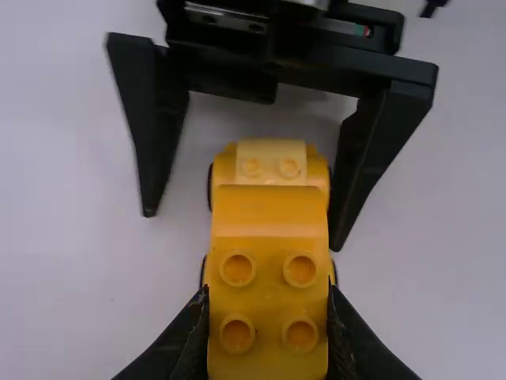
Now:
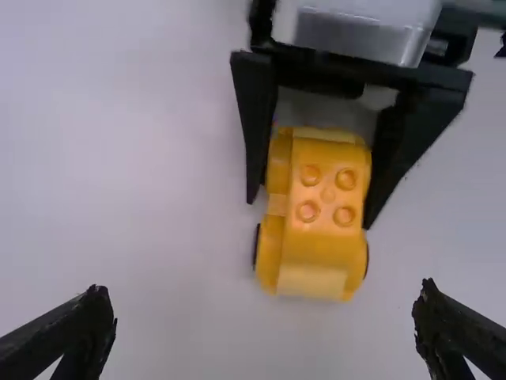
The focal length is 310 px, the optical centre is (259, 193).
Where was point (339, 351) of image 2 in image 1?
out of view
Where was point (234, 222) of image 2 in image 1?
[173, 256]
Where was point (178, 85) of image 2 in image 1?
[112, 110]
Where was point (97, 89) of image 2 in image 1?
[21, 118]
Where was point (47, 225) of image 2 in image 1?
out of view
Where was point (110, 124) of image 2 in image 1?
[33, 155]
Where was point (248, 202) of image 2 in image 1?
moved
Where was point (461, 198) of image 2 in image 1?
[427, 211]
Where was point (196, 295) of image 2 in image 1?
[126, 350]
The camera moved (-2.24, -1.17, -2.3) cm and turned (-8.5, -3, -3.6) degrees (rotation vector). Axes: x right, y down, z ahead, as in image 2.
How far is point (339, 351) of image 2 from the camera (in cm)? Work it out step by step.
Match in image 1: out of view, so can't triangulate
Estimated depth ~ 17.6 cm
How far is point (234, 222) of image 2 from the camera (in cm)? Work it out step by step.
Match in image 1: (173, 256)
Lens distortion: small
Corrected for the turn = (173, 256) rotated by (8.5, 3, 3.6) degrees = (189, 204)
Shift in x = 189 - 234 = -45 px
Pixels from centre = 189 - 259 = -70 px
Depth = (focal length * move right - pixels from centre * move ahead) / shift = (310 * (-2.24) - (-70) * (-2.3)) / (-45) = (-694.4 - 161) / (-45) = -855.4 / (-45) = 19.0 cm
